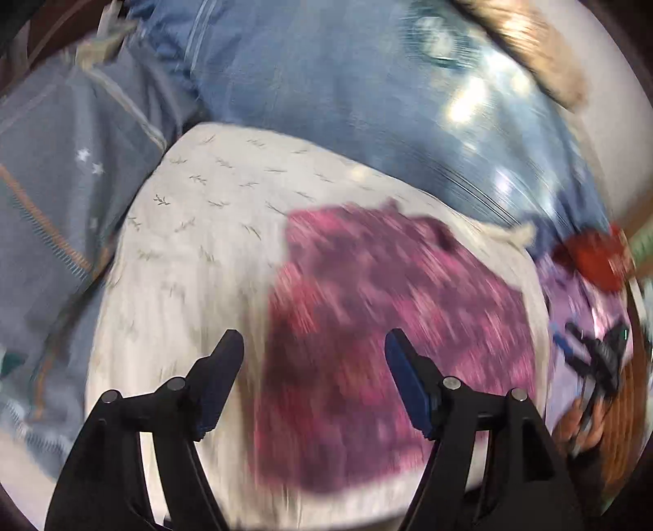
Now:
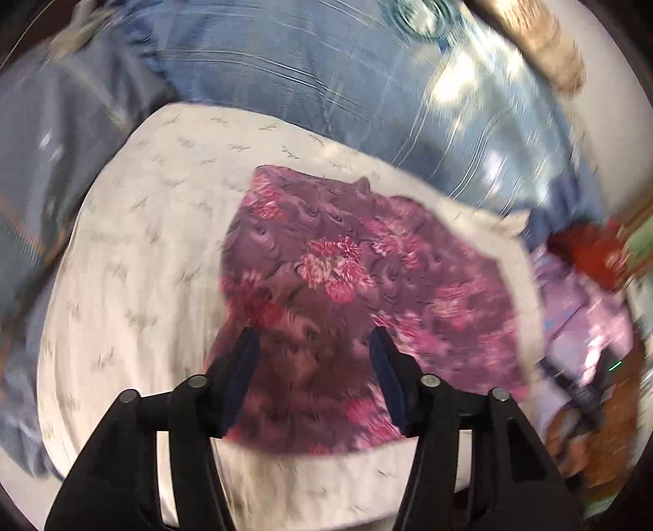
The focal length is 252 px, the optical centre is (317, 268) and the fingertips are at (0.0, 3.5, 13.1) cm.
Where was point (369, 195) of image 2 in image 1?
[396, 218]
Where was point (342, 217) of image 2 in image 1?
[373, 240]
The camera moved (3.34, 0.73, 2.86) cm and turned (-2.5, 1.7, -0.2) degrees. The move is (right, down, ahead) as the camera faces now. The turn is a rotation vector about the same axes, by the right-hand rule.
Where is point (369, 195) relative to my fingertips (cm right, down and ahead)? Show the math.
Same point in image 1: (396, 218)
Lens distortion: too large to triangulate
Depth by eye ≈ 27.6 cm
Right of the camera ≈ 6.0 cm
Down from the camera ≈ -8.3 cm
From the fingertips = (right, down, depth) - fingertips = (6.0, -8.3, 27.6) - (0.0, 3.5, 13.1) = (6.0, -11.8, 14.5) cm
Between the fingers? no
